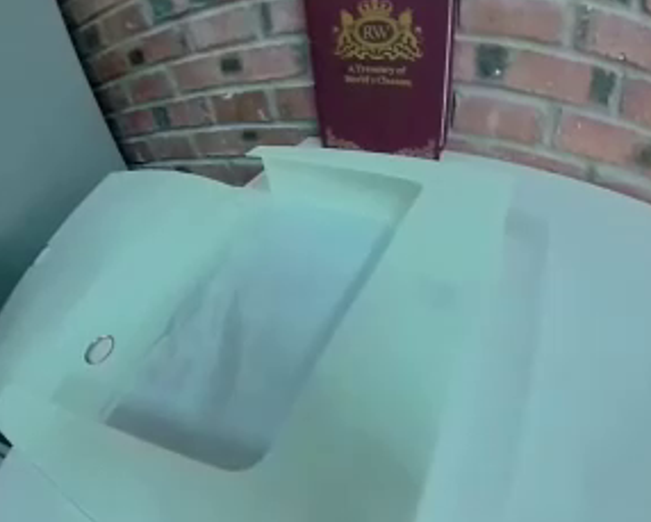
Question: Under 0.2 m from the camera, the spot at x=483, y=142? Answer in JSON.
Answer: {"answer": false}

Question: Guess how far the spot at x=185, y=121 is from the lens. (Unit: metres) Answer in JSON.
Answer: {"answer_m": 0.592}

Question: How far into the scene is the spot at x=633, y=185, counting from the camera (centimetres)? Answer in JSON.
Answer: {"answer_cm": 33.4}

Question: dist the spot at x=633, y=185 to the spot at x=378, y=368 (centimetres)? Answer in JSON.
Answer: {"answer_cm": 42.0}

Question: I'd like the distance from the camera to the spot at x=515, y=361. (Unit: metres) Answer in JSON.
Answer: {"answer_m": 0.190}

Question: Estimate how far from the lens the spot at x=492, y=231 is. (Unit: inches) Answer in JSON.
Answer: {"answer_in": 7.7}

